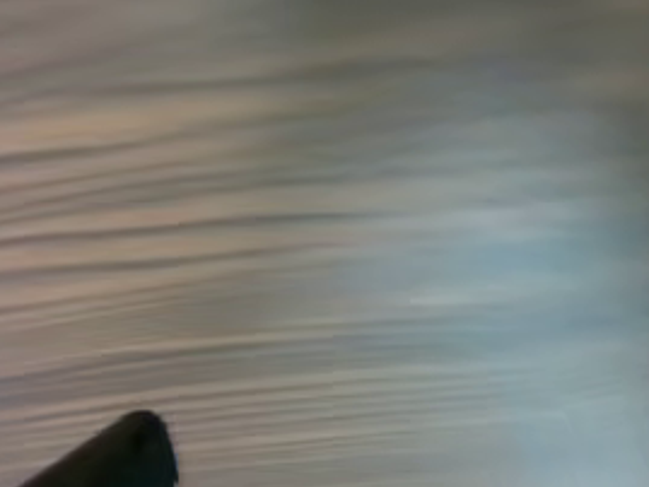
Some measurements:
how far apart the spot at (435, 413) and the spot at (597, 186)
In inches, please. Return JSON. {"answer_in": 3.2}
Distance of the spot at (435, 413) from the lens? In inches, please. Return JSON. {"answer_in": 8.5}
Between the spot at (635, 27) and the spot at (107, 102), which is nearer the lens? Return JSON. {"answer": "spot at (635, 27)"}
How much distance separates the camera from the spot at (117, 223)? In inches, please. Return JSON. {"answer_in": 7.7}
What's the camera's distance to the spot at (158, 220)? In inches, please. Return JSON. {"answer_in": 7.6}
